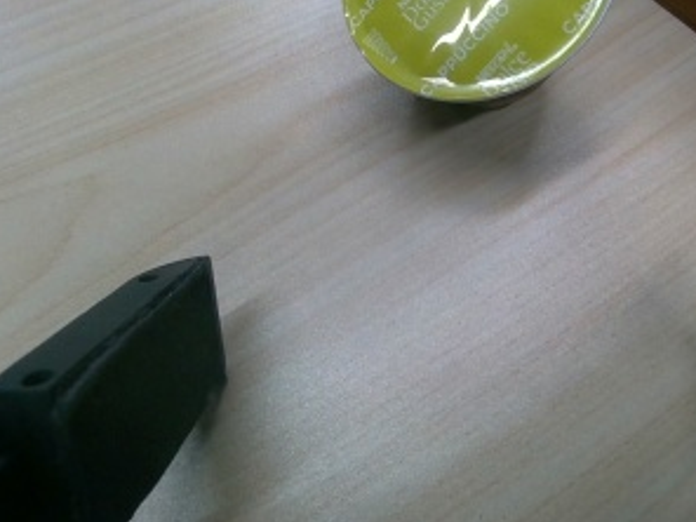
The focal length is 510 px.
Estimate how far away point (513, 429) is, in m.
0.094
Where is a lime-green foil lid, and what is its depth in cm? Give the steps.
Position in the image: (466, 27)
Opposite edges: (351, 30), (591, 30)
Apparent size = 591 - 351 = 240 px
Physical size ≈ 4.6 cm
Distance from the camera = focal length * physical size / apparent size = 510 * 4.6 / 240 = 9.8 cm
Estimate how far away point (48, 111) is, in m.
0.127
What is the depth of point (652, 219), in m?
0.113
